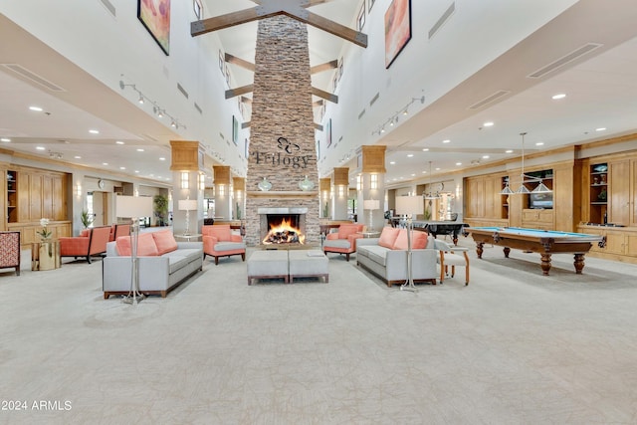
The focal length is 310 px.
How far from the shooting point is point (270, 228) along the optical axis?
31.3ft

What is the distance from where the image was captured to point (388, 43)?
23.6 ft

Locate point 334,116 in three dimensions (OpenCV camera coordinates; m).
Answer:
(0.77, -4.51, 14.53)

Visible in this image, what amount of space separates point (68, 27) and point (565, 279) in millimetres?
8650

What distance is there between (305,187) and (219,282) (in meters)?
4.42

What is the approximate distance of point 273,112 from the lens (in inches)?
369

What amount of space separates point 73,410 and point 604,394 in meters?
3.70

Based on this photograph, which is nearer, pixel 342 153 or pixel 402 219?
pixel 402 219

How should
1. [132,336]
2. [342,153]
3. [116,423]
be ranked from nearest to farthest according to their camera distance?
[116,423]
[132,336]
[342,153]

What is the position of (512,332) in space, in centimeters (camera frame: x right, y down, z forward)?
(207, 129, 330)

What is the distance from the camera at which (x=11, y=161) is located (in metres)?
10.0

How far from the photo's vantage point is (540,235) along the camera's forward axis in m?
6.19

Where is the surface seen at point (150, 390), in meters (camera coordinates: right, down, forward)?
(-1.24, 1.31, 2.27)

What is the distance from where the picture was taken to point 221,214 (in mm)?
14320

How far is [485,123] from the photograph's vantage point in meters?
6.90

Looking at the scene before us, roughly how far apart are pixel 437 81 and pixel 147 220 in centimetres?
2191

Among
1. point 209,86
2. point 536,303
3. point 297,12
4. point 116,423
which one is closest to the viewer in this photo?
point 116,423

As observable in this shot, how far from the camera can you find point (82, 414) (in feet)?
6.58

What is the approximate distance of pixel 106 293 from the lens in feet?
15.0

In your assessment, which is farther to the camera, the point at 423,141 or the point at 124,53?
the point at 423,141

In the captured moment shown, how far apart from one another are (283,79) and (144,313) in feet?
25.6

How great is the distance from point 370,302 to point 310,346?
1.62m
